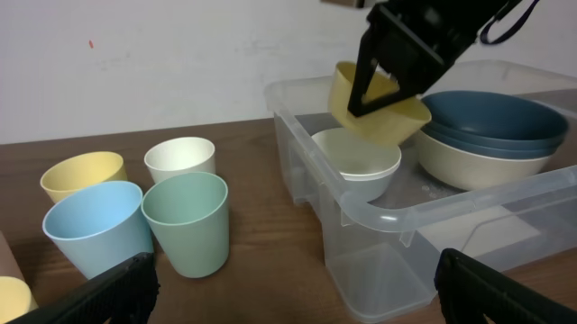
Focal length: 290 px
A speaker who always confuses left and right asks for 'the left one' of the yellow cup located at (93, 167) and the pale green cup located at (185, 202) in this picture. Which do they actually want, the yellow cup located at (93, 167) or the pale green cup located at (185, 202)?
the pale green cup

If this image were projected onto a thin translucent screen, which side of the pale green cup located at (185, 202) would the light blue cup located at (96, 211) seem to be on, left or right, to someone standing behind the screen?
right

Which vertical rule-of-thirds line is the white cup located at (183, 156) farther from: right or left?
right

Seen from behind a backlit sign showing this photo, does the white cup located at (183, 156) appear to the left or right of the light blue cup located at (96, 211)?
left

